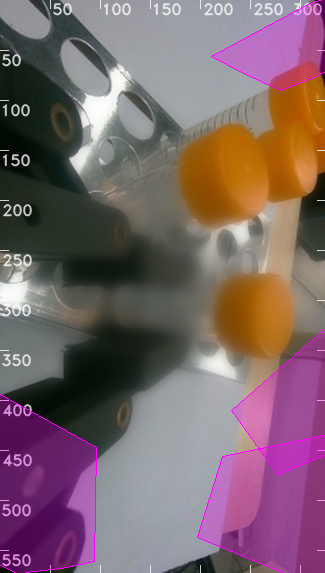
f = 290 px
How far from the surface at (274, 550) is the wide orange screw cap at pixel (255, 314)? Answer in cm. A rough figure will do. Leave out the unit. 215
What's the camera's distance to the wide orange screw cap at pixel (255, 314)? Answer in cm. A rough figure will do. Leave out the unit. 6
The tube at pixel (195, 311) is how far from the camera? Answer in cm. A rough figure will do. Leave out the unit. 7
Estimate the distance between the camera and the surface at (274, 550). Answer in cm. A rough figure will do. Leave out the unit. 157
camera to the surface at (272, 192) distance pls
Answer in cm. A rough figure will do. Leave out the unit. 9
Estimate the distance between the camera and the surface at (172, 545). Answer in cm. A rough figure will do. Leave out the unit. 22
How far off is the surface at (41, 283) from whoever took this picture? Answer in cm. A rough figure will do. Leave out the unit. 9
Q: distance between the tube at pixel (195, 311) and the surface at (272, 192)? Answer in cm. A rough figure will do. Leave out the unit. 4
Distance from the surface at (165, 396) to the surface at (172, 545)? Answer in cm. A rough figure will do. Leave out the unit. 11
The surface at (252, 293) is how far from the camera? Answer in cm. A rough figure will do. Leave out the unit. 6
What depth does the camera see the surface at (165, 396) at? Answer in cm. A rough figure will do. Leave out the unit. 22
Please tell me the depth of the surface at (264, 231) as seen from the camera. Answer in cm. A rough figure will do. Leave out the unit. 18
